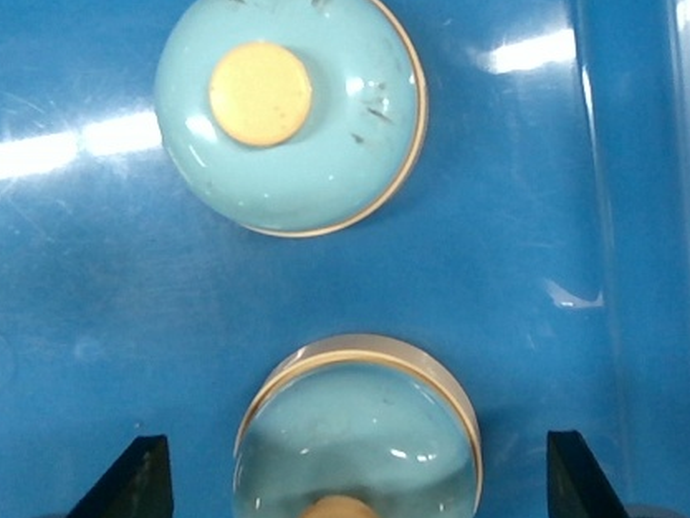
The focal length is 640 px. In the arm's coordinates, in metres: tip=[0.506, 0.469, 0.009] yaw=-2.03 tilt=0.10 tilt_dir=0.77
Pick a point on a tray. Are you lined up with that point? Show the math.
Tray: at (63, 306)
Going straight down, the gripper lands at: (358, 444)
Gap right in the picture ≈ -0.083 m
Gap up in the picture ≈ 0.034 m
Picture right, in the arm's axes = (cos(yaw), sin(yaw)) = (cos(-2.03), sin(-2.03)) = (-0.443, -0.896)
Picture up, in the arm's axes = (-sin(yaw), cos(yaw)) = (0.896, -0.443)
Move = gap right × picture right + gap up × picture up = -0.083 × (-0.443, -0.896) + 0.034 × (0.896, -0.443) = (0.067, 0.059) m
Target = tip + move = (0.506, 0.469) + (0.067, 0.059) = (0.573, 0.528) m
Length of the move = √(0.067² + 0.059²) = 0.089 m
Lined up (within 0.02 m)? 0.089 ≥ 0.02, so no
